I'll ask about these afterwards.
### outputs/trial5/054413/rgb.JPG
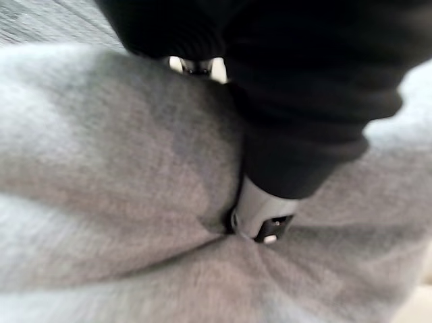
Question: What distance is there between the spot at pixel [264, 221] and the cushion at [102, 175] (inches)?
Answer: 2.6 inches

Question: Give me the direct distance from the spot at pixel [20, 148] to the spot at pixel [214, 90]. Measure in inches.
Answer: 2.6 inches

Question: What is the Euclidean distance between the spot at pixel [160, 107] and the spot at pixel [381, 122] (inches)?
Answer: 3.6 inches

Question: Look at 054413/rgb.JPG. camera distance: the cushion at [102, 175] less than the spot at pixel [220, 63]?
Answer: yes

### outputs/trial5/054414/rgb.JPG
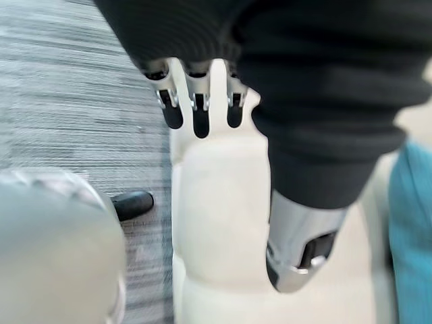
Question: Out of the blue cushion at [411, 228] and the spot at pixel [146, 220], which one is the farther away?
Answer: the spot at pixel [146, 220]

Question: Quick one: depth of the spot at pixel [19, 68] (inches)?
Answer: 21.6 inches

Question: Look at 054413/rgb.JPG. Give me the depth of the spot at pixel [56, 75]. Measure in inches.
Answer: 2.6 inches

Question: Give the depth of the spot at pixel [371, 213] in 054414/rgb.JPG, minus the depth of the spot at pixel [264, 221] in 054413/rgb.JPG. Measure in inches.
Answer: 7.4 inches

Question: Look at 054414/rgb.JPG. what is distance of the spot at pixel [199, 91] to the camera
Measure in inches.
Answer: 6.4 inches

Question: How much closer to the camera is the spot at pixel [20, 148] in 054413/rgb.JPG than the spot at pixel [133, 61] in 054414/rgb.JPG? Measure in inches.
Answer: 0.9 inches

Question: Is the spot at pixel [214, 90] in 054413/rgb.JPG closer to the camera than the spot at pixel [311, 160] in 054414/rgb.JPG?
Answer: no

